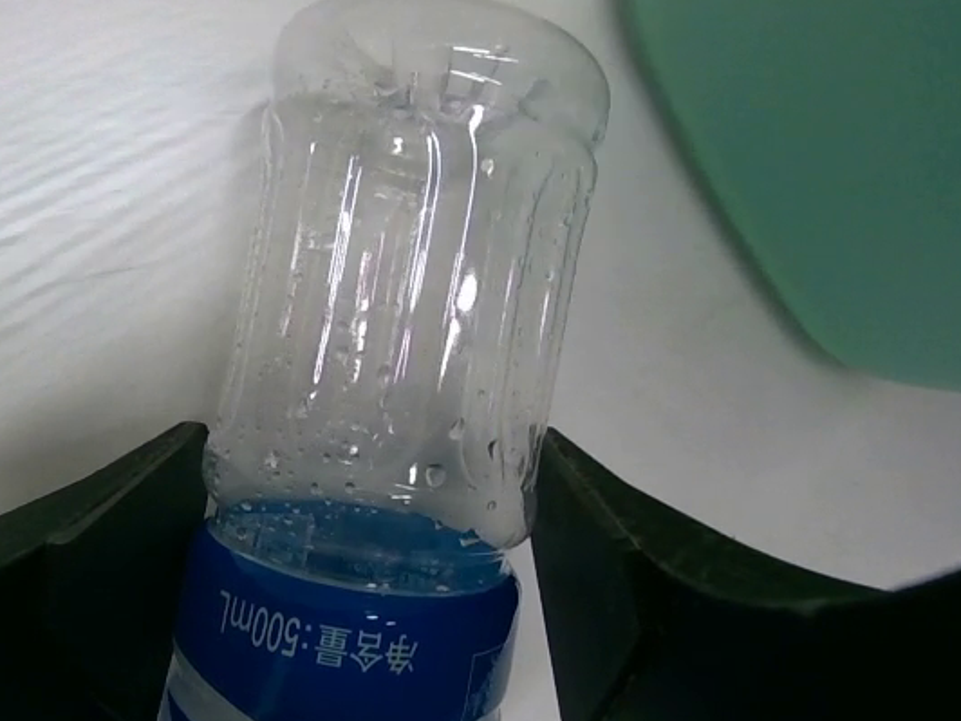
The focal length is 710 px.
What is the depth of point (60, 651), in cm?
8.7
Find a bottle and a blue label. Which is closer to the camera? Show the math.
Bottle: pixel (436, 120), depth: about 16.2 cm
Blue label: pixel (307, 683), depth: about 10.4 cm
Compare the depths: 10.4 < 16.2
Closer to the camera: blue label
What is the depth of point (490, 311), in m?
0.16
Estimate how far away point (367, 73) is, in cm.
15.8
